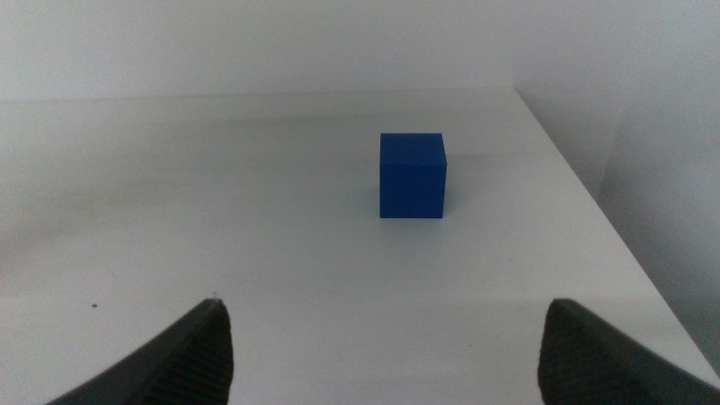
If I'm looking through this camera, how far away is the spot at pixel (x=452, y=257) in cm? 35.5 centimeters
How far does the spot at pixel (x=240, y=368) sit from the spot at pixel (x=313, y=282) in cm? 7.7 centimeters
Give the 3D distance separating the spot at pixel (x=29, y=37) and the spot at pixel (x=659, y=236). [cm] 72.7 centimeters
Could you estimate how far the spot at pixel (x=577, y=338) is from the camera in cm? 10.0 centimeters
